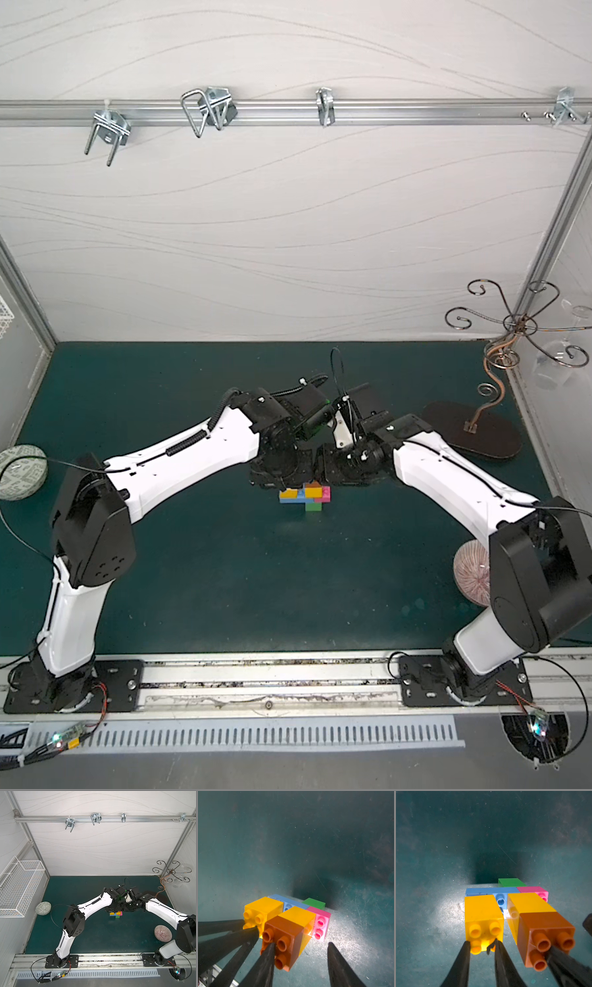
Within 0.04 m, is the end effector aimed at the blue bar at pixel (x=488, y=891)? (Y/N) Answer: Y.
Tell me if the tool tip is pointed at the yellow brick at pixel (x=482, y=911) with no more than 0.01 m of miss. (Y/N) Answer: N.
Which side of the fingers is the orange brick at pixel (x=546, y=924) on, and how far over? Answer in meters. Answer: Right: 0.046 m.
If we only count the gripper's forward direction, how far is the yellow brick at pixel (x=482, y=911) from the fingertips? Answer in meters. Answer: 0.017 m.
